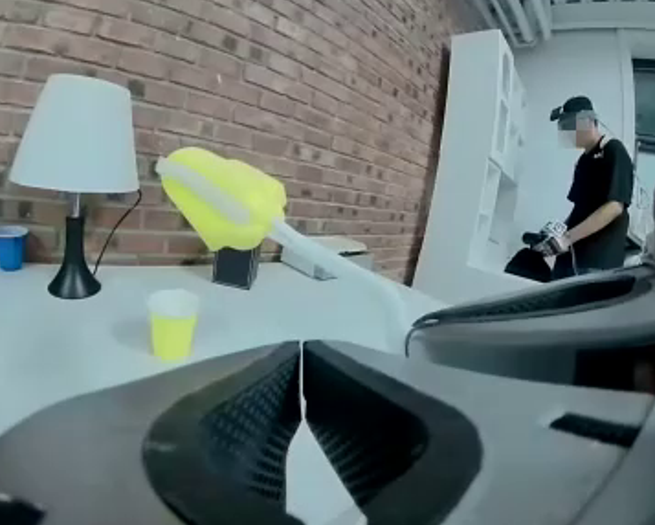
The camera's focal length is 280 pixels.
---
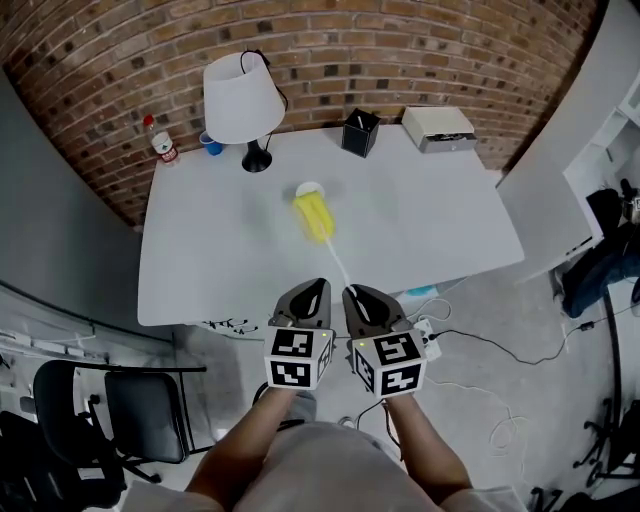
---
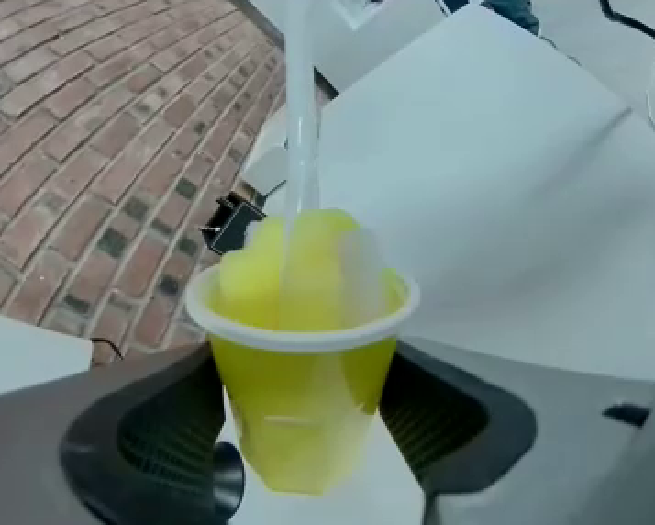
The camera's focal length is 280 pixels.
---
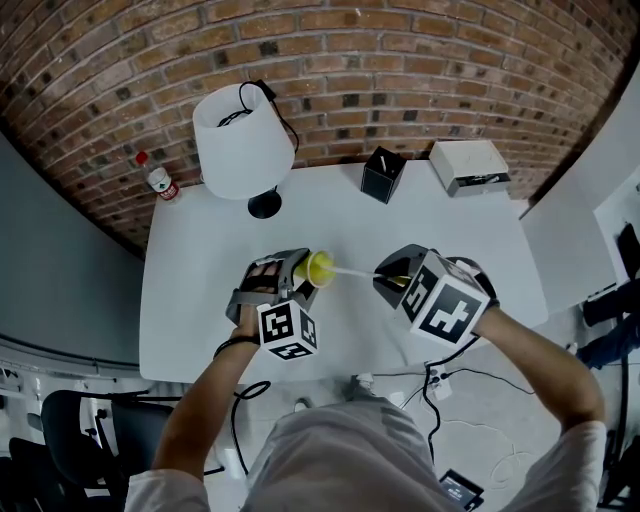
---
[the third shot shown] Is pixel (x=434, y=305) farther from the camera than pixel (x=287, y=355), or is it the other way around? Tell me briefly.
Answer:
Pixel (x=434, y=305) is deeper.
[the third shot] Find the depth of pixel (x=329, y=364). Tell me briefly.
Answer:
The depth is 78 mm.
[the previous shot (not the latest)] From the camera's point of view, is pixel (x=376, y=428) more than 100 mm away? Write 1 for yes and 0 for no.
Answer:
1
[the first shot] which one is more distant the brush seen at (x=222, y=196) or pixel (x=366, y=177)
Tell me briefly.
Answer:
The more distant is pixel (x=366, y=177).
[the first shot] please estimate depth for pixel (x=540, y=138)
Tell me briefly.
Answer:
Pixel (x=540, y=138) sits about 1736 mm away.
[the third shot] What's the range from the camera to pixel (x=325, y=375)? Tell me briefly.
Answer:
I'd say 80 mm.
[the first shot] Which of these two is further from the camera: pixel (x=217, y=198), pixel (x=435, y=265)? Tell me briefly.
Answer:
The more distant is pixel (x=435, y=265).
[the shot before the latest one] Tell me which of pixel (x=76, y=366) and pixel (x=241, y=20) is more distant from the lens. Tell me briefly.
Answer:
Pixel (x=241, y=20) is further away.
